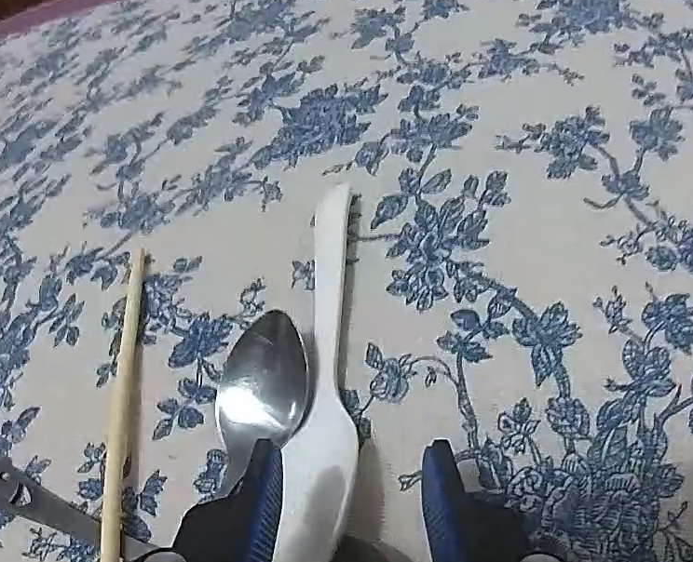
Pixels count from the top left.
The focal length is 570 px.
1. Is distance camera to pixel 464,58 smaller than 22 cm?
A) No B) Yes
A
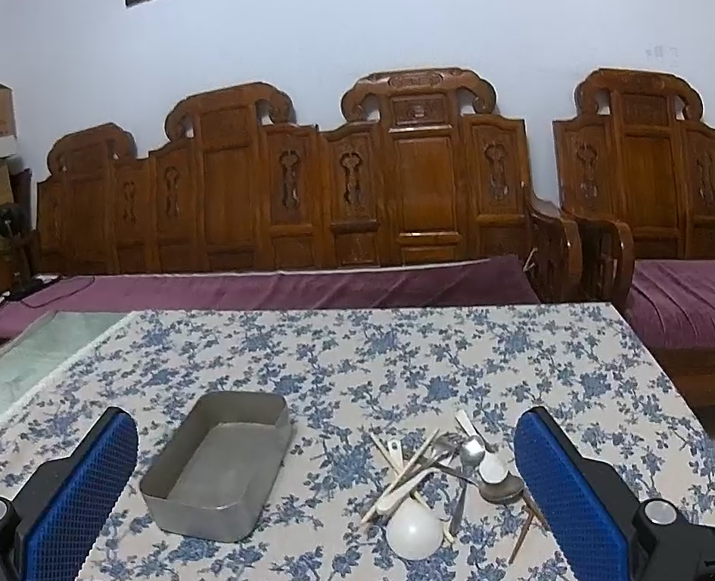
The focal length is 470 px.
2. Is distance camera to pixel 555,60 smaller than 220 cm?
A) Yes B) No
A
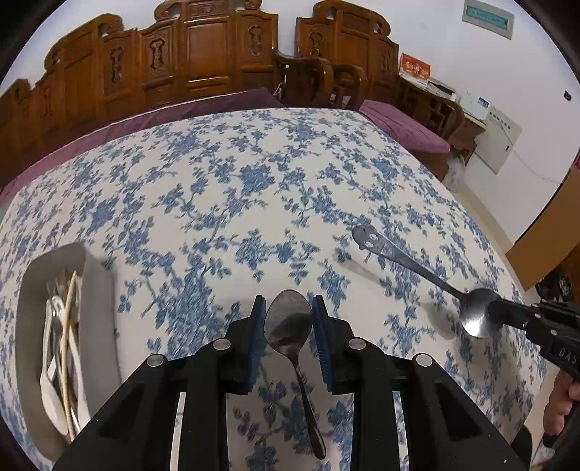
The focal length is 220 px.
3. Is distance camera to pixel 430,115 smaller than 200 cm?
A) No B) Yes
B
